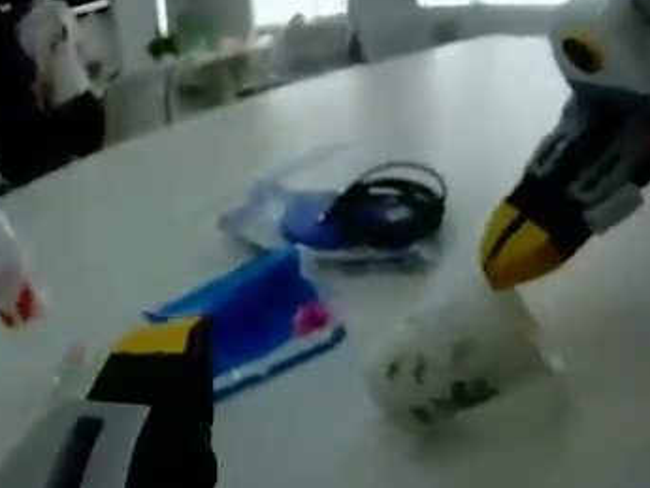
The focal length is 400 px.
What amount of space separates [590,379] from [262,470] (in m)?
0.195

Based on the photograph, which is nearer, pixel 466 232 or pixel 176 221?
pixel 466 232

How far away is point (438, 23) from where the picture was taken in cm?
242.8

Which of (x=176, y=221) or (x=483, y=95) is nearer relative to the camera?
(x=176, y=221)

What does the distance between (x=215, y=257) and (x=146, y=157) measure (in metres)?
0.489

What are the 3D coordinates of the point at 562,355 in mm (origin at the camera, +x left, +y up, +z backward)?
(-140, -77, -212)

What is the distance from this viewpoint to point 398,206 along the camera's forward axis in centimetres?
39.7

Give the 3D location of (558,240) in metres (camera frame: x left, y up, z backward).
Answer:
(-0.110, -0.002, -0.168)

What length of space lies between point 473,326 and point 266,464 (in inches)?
5.54

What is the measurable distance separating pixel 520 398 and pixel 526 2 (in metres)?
2.535

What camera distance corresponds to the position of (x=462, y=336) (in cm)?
17.8

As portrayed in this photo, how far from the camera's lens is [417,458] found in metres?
0.189

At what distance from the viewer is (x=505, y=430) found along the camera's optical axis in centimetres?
18.6

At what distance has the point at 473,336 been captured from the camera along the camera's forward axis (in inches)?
6.90

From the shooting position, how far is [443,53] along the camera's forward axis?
1335mm

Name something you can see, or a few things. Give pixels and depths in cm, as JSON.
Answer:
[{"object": "blue packet", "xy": [264, 317], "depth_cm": 29.2}]

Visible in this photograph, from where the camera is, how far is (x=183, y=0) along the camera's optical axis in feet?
16.857

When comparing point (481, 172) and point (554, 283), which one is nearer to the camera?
point (554, 283)
